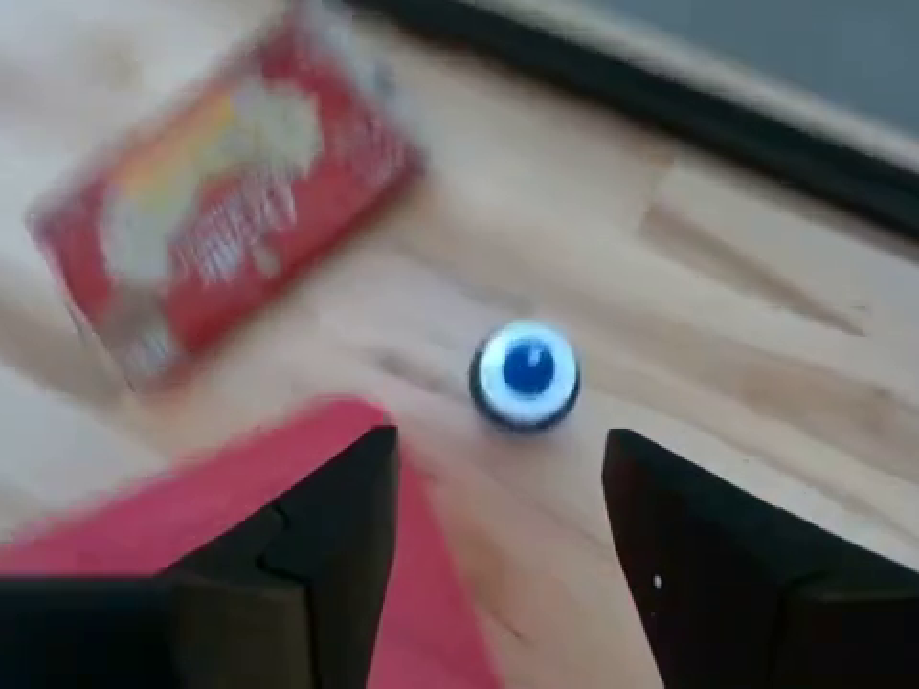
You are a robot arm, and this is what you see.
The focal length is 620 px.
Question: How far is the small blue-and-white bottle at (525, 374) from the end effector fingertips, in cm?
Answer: 6.5 centimetres in a straight line.

